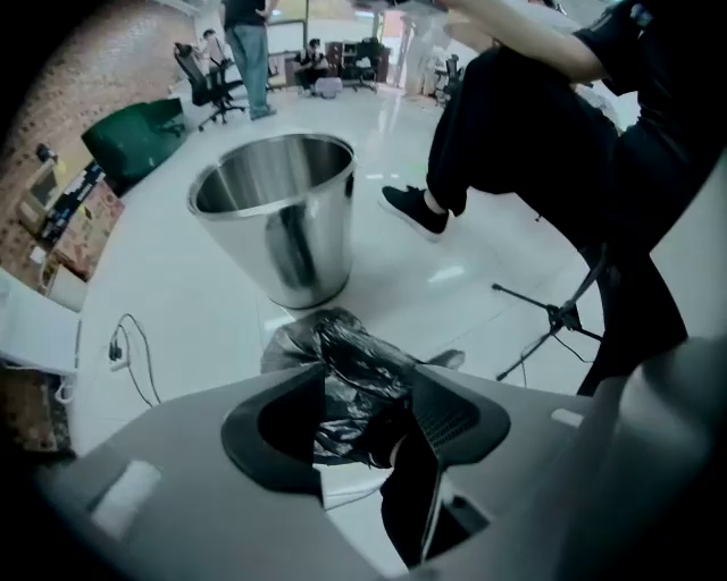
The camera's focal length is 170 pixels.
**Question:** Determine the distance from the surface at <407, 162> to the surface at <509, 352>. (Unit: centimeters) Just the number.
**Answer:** 100.0

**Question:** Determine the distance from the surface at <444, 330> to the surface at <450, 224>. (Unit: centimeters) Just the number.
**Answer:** 43.7

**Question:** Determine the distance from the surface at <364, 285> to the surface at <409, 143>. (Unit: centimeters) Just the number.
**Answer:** 115.5

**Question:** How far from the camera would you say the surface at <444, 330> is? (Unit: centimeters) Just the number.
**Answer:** 43.3

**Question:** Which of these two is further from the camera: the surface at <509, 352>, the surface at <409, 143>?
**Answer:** surface at <409, 143>

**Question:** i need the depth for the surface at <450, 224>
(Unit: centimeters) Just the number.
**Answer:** 62.8

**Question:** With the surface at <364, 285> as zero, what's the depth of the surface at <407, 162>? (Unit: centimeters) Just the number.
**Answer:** 35.5

